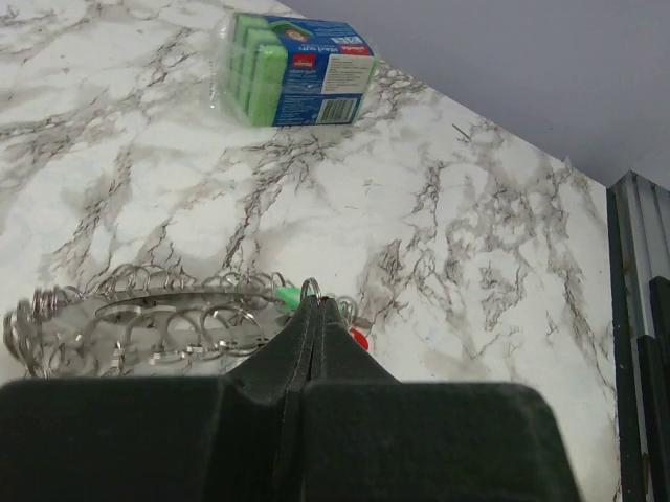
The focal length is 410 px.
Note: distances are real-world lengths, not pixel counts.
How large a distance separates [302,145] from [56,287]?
0.760 ft

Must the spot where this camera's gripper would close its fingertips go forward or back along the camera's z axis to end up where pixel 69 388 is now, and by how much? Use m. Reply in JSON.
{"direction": "back", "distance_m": 0.116}

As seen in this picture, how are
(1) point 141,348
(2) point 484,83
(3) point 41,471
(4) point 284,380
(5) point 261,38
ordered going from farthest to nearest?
(2) point 484,83, (5) point 261,38, (1) point 141,348, (4) point 284,380, (3) point 41,471

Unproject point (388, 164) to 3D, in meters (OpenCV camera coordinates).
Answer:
(0.051, -0.091, 0.408)

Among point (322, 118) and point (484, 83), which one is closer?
point (322, 118)

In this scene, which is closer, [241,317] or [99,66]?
[241,317]

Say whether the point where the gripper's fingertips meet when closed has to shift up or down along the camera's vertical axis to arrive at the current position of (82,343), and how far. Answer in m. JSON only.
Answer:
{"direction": "down", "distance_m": 0.028}

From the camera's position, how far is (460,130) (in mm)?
500

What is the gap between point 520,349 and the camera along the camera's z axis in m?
0.32

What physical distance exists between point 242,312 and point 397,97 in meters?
0.36

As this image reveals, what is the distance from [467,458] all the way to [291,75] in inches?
14.39

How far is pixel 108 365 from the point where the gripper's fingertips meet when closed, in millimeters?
140

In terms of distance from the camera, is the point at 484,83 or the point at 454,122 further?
the point at 484,83

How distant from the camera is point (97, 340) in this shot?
0.730 ft

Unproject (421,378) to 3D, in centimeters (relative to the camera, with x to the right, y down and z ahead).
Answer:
(5.6, 8.1, 27.3)

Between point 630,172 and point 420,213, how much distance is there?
405mm

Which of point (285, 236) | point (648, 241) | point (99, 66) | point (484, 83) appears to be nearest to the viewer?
point (285, 236)

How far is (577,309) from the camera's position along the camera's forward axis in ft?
1.20

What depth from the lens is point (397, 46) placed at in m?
0.58

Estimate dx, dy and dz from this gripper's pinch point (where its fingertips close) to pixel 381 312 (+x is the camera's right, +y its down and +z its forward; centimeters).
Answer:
(3.8, 2.2, 14.6)

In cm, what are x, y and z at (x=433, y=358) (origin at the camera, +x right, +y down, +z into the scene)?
(6.7, 7.1, 28.5)

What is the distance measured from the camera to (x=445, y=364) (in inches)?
11.23

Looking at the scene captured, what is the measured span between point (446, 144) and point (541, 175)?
0.13m

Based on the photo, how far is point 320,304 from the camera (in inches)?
5.37

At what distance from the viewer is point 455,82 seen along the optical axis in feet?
1.90

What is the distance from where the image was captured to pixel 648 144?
0.54 meters
